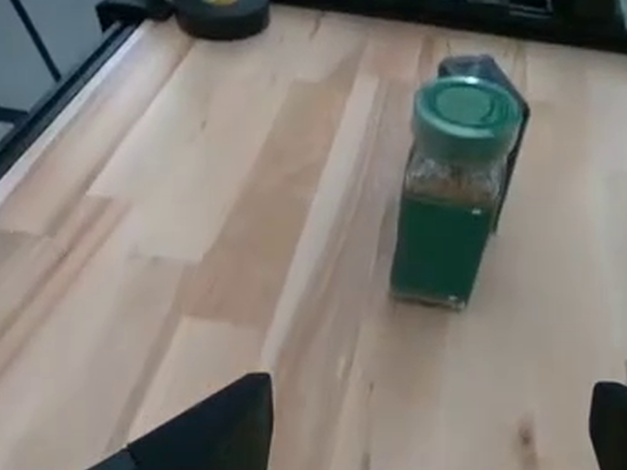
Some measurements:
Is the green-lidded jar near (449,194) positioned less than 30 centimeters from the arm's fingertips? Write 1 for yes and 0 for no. 1
